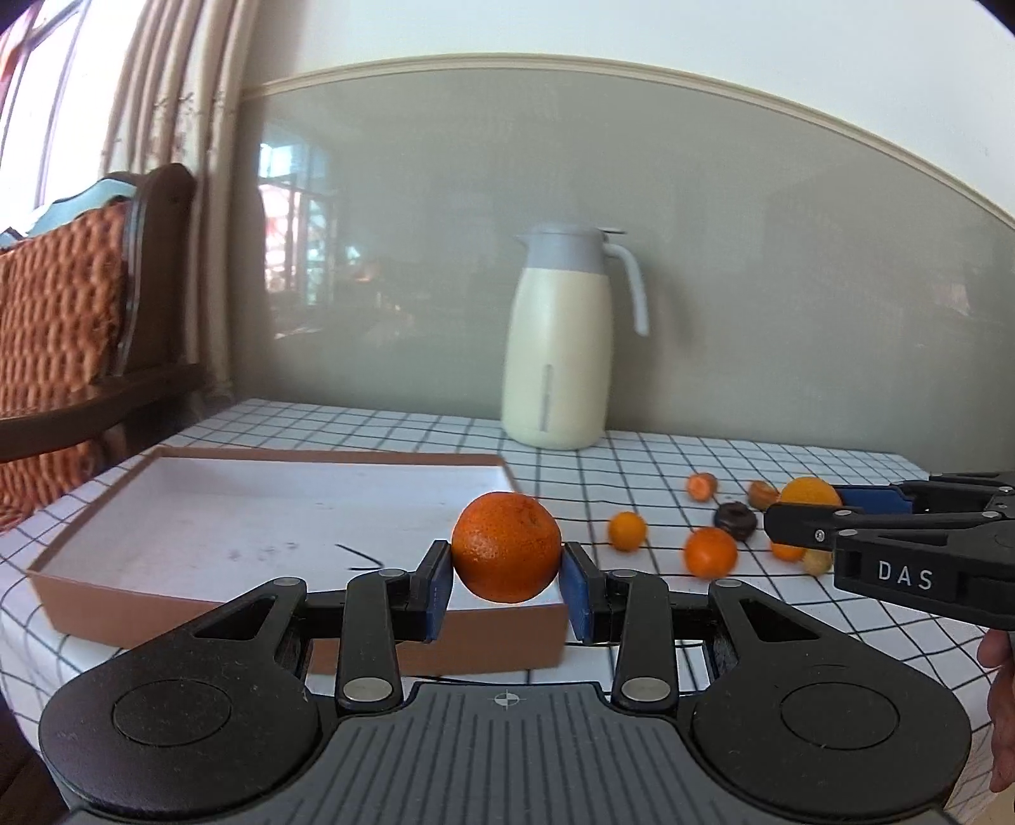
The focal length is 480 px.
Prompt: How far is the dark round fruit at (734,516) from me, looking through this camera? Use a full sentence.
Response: From the lens, the dark round fruit at (734,516) is about 0.382 metres away.

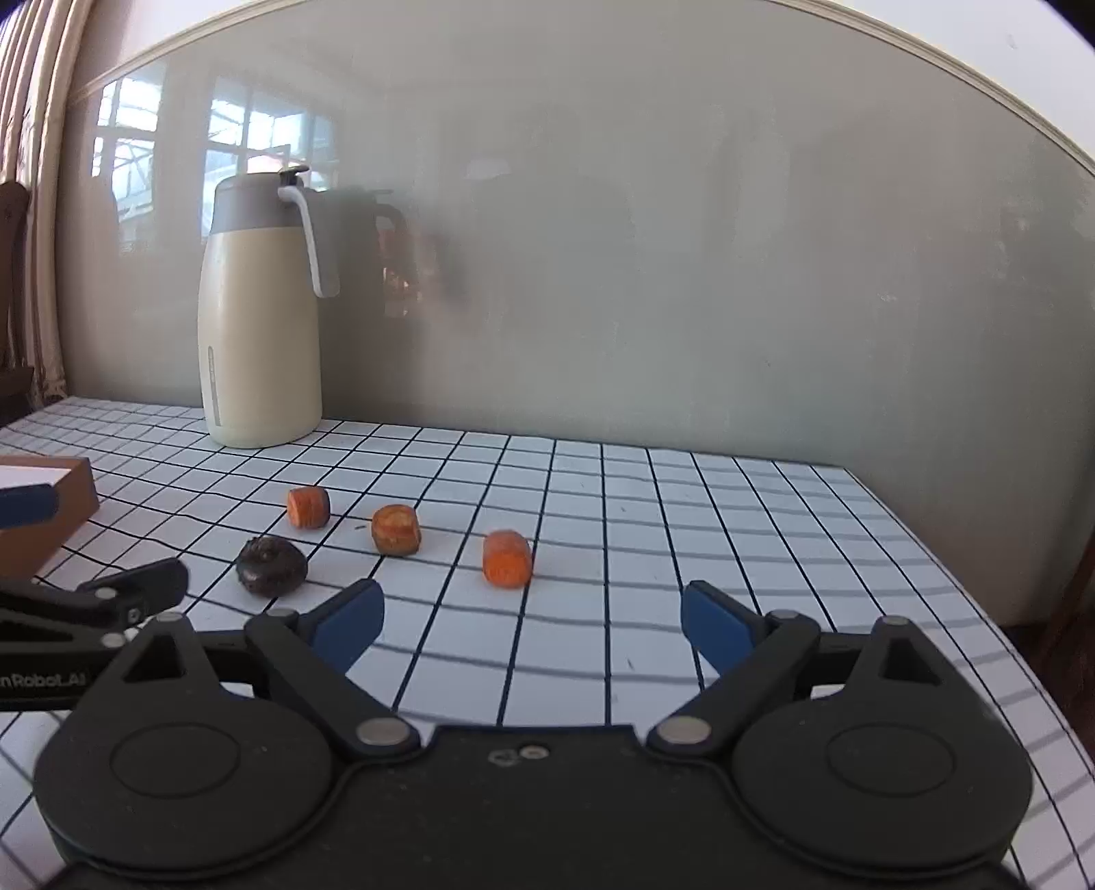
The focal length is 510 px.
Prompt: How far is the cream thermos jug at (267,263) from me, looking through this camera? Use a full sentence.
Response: From the lens, the cream thermos jug at (267,263) is about 0.403 metres away.

